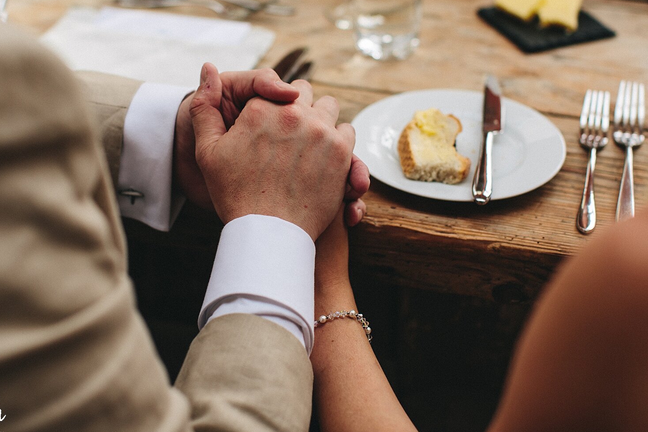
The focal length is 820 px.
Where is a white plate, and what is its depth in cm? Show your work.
Position in the image: (511, 148)
Edges: (355, 132), (564, 154)
Apparent size = sqrt((564 - 355)^2 + (154 - 132)^2) = 210 px
Physical size: about 15.4 cm
Distance from the camera = focal length * physical size / apparent size = 820 * 15.4 / 210 = 60.1 cm
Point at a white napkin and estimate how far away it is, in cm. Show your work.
Position in the image: (154, 43)
Edges: (40, 39), (268, 49)
Apparent size = sqrt((268 - 40)^2 + (49 - 39)^2) = 228 px
Physical size: about 21.2 cm
Distance from the camera = focal length * physical size / apparent size = 820 * 21.2 / 228 = 76.2 cm
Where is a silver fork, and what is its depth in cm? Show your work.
Position in the image: (592, 143)
Edges: (584, 233), (597, 90)
Apparent size = sqrt((597 - 584)^2 + (233 - 90)^2) = 144 px
Physical size: about 10.9 cm
Distance from the camera = focal length * physical size / apparent size = 820 * 10.9 / 144 = 62.1 cm
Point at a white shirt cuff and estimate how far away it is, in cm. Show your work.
Position in the image: (150, 157)
Edges: (146, 225), (155, 85)
Apparent size = sqrt((155 - 146)^2 + (225 - 85)^2) = 140 px
Physical size: about 10.3 cm
Distance from the camera = focal length * physical size / apparent size = 820 * 10.3 / 140 = 60.3 cm
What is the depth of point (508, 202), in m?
0.57
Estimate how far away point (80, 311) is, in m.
0.38
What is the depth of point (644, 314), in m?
0.32
